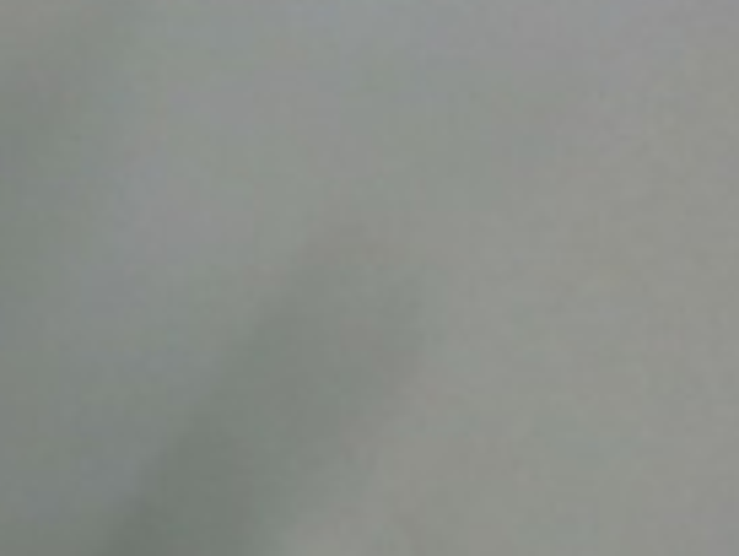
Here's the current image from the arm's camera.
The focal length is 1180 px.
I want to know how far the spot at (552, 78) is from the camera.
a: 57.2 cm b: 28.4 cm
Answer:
b: 28.4 cm
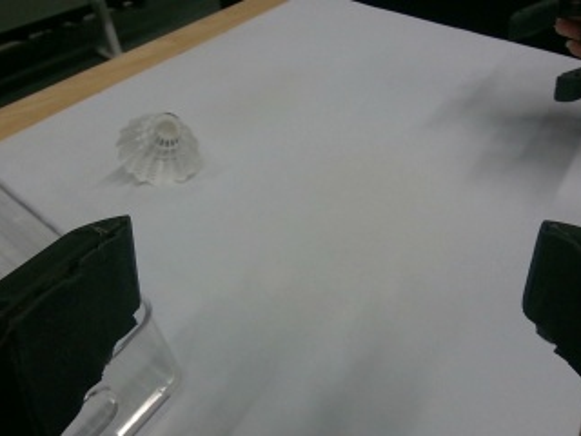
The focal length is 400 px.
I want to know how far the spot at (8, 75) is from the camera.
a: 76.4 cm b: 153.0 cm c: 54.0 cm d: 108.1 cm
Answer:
b: 153.0 cm
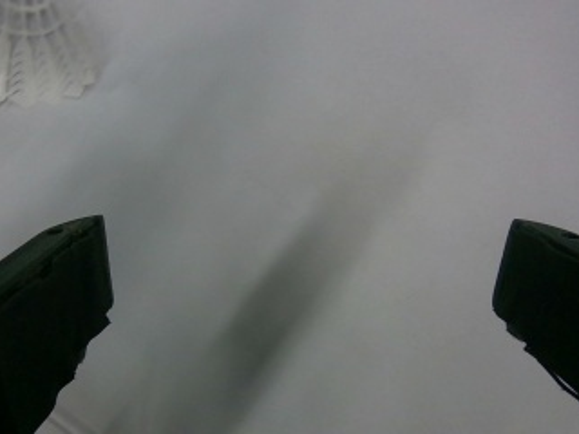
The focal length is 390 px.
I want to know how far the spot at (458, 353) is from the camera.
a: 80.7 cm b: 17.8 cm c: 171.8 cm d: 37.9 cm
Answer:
b: 17.8 cm
